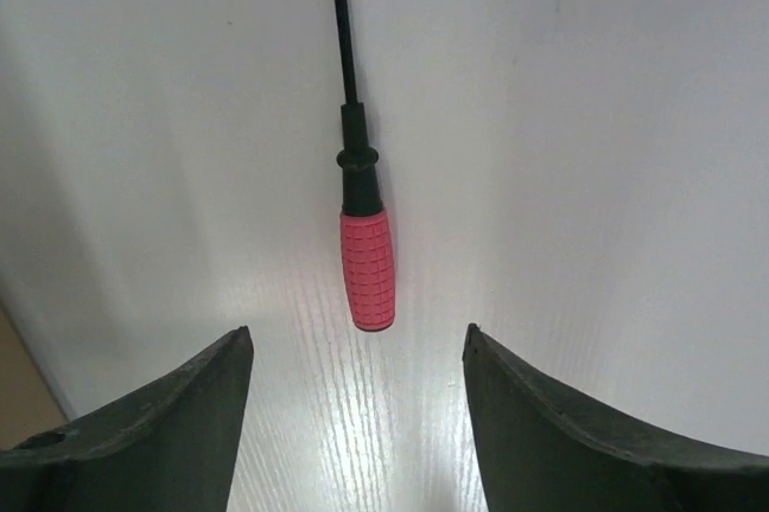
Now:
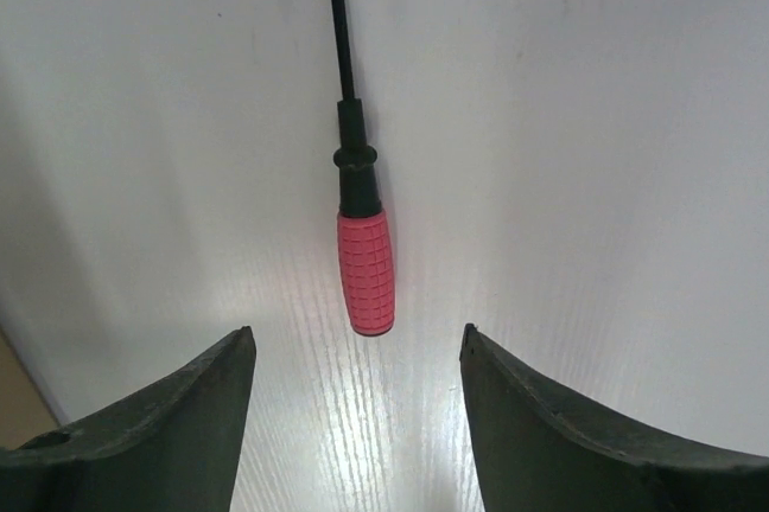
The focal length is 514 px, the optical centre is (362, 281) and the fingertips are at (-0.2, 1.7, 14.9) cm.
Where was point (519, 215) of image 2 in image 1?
[514, 214]
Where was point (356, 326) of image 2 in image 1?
[358, 322]
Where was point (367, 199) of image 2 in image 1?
[369, 199]
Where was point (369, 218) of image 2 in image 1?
[371, 217]
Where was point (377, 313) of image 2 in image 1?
[378, 309]
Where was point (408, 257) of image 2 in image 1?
[408, 255]
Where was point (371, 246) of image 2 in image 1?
[372, 243]
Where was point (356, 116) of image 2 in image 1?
[358, 119]
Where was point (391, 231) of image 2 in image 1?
[391, 229]
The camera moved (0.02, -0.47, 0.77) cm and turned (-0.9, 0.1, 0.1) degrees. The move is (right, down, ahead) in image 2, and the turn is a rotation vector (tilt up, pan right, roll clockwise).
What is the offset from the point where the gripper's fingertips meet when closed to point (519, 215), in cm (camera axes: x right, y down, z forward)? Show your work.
Same point in image 1: (514, 214)
Lens distortion: small
Corrected for the turn = (514, 214) rotated by (0.9, -0.1, -0.1) degrees = (513, 206)
Shift in y = 206 − 215 = -9 px, too small to triangulate
Depth by eye ≈ 20.8 cm
Right of the camera = (x − centre x) × depth / focal length = (519 − 362) × 20.8 / 514 = 6.4 cm
Down from the camera = (y − centre y) × depth / focal length = (215 − 281) × 20.8 / 514 = -2.7 cm
Offset = (right, down, depth) − fingertips = (6.4, -2.7, 20.8) − (-0.2, 1.7, 14.9) = (6.6, -4.4, 5.9) cm
Between the fingers? no
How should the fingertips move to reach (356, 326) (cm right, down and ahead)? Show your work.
Same point in image 1: (358, 322)
Lens distortion: small
Corrected for the turn = (358, 322) rotated by (0.9, -0.1, -0.1) degrees = (357, 314)
Shift in y = 314 − 326 = -12 px
Pixels from centre = 314 − 281 = 33 px
Depth = (focal length × move down − pixels from centre × move ahead) / shift = (514 × (-0.47) − 33 × 0.77) / (-12) = (-241.58 − 25.41) / (-12) = -266.99 / (-12) = 22.2 cm
Right of the camera = (x − centre x) × depth / focal length = (356 − 362) × 22.2 / 514 = -0.3 cm
Down from the camera = (y − centre y) × depth / focal length = (326 − 281) × 22.2 / 514 = 1.9 cm
Offset = (right, down, depth) − fingertips = (-0.3, 1.9, 22.2) − (-0.2, 1.7, 14.9) = (-0.1, 0.2, 7.3) cm
Between the fingers? no
